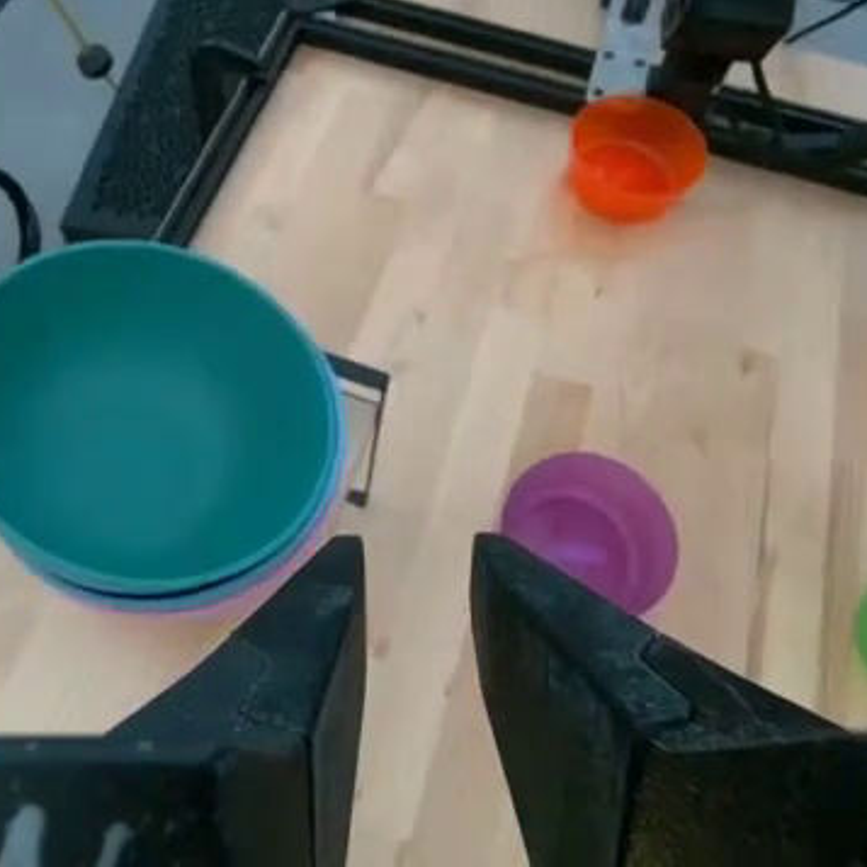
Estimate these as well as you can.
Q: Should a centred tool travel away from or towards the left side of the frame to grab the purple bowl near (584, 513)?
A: away from
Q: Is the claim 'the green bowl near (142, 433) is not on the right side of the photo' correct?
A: yes
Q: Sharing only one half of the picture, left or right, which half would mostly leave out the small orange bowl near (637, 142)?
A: left
